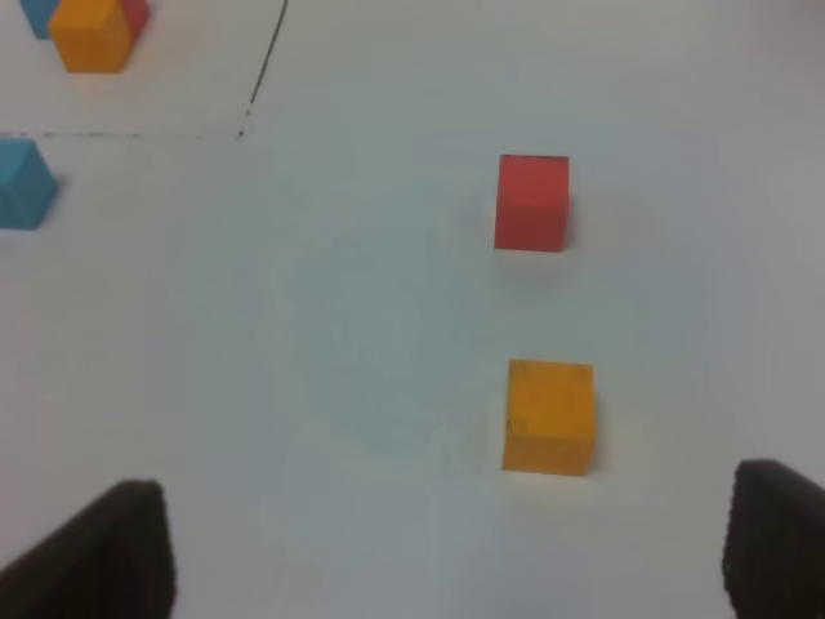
Listing them left to right as the camera sees them, which should I name first, the orange block at pixel (551, 399) or the blue block at pixel (27, 181)?
the blue block

To shove the blue block at pixel (27, 181) toward the middle of the image, which side of it do you press on, right or left?
left

If this photo were turned upside down, which would then appear higher in it: the red block at pixel (534, 183) or the orange block at pixel (551, 399)?
the orange block

Should someone behind the camera, looking the same way, grab the orange block at pixel (551, 399) with their right or left hand if they want to reach across their body?
left

